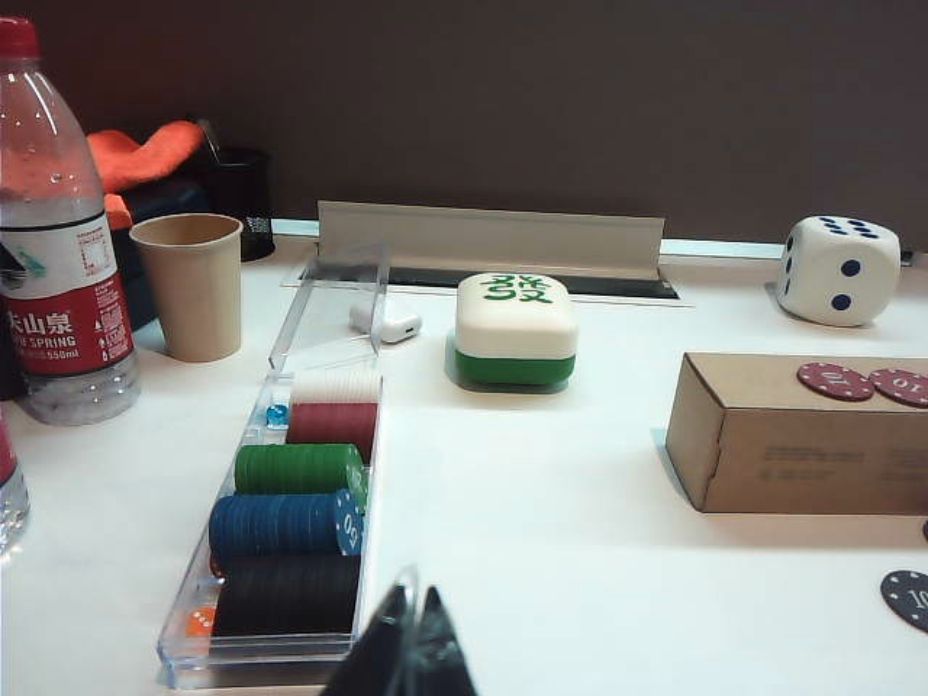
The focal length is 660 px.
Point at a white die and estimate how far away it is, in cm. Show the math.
Location: (838, 264)
Edges: (828, 324), (849, 219)
Span in the image = √((849 − 828)² + (324 − 219)²) = 107 px
Physical span ≈ 10.0 cm
Depth = focal length × physical span ÷ span in the image = 660 × 10.0 ÷ 107 = 61.7 cm
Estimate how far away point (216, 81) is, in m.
0.68
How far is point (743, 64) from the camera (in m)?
0.66
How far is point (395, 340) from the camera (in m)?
0.53
